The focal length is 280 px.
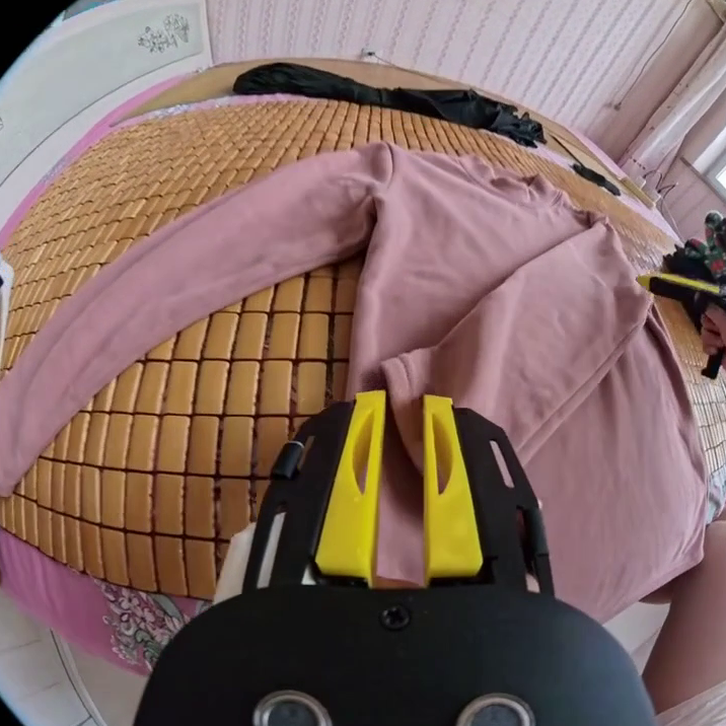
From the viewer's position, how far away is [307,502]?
7.3cm

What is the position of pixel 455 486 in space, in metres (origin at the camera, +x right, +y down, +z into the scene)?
(0.026, 0.035, 0.074)

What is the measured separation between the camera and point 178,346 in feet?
0.709

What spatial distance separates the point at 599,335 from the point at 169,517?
452mm

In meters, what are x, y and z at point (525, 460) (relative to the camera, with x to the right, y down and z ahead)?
(0.129, 0.077, 0.195)

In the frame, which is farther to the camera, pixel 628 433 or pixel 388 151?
pixel 388 151

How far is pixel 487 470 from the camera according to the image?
0.254 feet

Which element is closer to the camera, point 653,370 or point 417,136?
point 653,370

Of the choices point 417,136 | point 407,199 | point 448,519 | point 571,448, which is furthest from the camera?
point 417,136

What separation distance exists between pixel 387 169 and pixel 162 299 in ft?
0.989

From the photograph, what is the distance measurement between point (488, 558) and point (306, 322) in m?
0.213

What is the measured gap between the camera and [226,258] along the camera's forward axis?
24.1 cm

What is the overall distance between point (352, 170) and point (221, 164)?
0.700 feet

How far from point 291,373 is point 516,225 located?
1.183 ft

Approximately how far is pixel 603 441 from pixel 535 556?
0.852ft

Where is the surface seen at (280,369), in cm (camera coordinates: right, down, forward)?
(-6.3, 0.4, 21.6)

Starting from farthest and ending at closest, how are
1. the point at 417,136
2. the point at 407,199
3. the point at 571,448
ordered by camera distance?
the point at 417,136, the point at 407,199, the point at 571,448

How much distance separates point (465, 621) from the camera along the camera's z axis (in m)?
0.037

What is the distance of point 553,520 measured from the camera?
0.179m

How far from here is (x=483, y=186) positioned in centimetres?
38.5

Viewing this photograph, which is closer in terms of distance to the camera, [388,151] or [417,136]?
[388,151]

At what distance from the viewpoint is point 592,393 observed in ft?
0.776

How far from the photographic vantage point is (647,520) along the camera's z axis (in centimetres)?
17.8
